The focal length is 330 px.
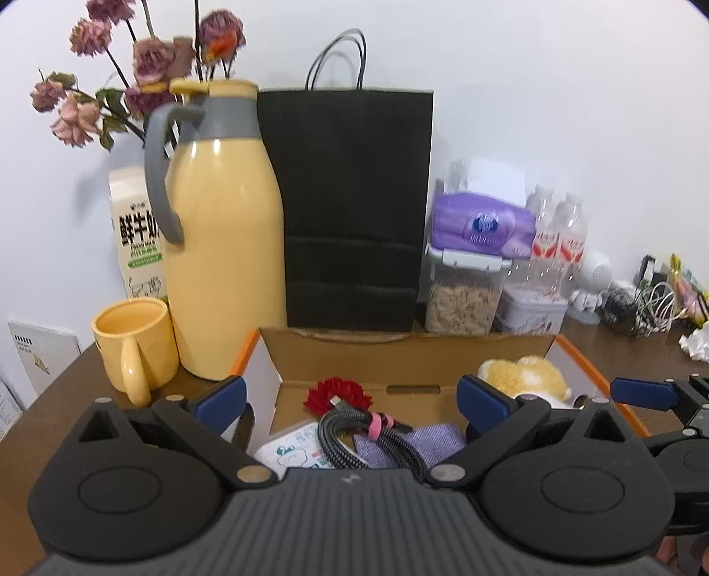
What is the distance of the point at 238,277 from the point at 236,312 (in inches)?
1.39

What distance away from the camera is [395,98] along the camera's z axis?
1.137 feet

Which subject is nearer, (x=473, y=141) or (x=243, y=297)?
(x=243, y=297)

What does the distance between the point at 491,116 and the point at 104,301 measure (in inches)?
33.54

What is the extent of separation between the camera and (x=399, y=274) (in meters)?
0.435

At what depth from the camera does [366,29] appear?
0.394 metres

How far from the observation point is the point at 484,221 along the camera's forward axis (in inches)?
14.85

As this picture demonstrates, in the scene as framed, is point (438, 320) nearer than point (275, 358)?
No

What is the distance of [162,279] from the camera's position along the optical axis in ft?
1.322

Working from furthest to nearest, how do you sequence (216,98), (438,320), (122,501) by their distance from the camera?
1. (438,320)
2. (216,98)
3. (122,501)

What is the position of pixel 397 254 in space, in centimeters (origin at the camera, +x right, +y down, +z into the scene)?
(5.9, -5.4, 42.5)

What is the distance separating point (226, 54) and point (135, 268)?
0.948 ft

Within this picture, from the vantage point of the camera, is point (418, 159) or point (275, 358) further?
point (418, 159)

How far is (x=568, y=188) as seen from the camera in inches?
18.86

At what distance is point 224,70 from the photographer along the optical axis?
0.298 metres

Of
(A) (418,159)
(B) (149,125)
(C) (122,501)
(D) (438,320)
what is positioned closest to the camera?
(C) (122,501)

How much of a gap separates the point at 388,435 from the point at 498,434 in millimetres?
186

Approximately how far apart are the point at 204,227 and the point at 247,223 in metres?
0.041

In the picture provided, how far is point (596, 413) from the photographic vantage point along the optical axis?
0.245 feet

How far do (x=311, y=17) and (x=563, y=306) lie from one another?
1.977 ft

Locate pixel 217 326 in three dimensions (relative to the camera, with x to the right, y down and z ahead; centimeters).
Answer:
(-13.4, 3.1, 31.2)

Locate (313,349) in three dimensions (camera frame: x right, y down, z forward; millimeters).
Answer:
(-38, 52, 318)

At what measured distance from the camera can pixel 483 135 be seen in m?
0.457
